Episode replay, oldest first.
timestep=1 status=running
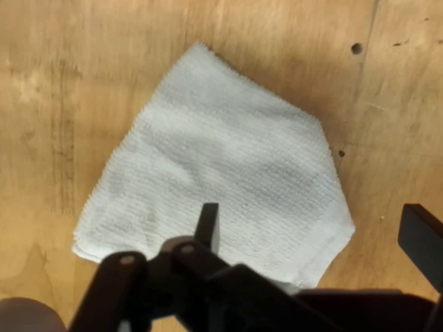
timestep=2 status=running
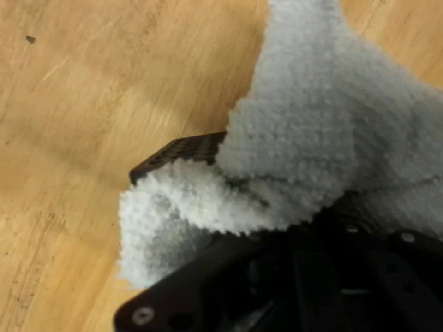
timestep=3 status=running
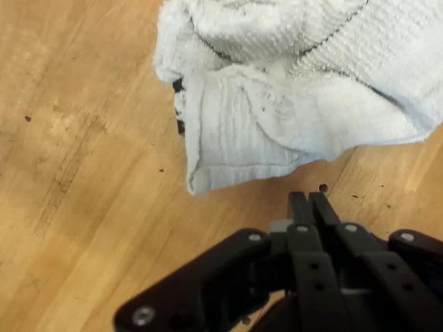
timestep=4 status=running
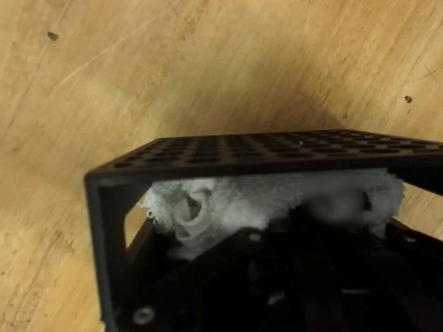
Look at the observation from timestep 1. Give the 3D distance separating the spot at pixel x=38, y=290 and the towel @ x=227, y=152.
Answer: ~23.2 centimeters
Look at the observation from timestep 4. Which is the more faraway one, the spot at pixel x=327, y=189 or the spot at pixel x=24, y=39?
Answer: The spot at pixel x=24, y=39
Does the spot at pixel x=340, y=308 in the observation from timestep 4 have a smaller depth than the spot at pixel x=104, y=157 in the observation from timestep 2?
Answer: Yes
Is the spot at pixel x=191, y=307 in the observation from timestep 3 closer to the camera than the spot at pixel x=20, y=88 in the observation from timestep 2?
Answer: Yes
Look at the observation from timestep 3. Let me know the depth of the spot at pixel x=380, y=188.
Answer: ~34.0 centimeters
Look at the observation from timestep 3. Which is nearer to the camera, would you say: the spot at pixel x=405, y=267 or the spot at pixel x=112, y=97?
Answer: The spot at pixel x=405, y=267
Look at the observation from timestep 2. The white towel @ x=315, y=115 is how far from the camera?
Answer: ~12.0 centimeters
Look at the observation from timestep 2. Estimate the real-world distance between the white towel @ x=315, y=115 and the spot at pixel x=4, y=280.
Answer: ~28.8 centimeters
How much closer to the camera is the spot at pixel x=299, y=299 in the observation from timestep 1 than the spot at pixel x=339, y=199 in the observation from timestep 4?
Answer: 4.5 centimeters
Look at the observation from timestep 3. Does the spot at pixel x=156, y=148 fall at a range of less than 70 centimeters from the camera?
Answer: Yes
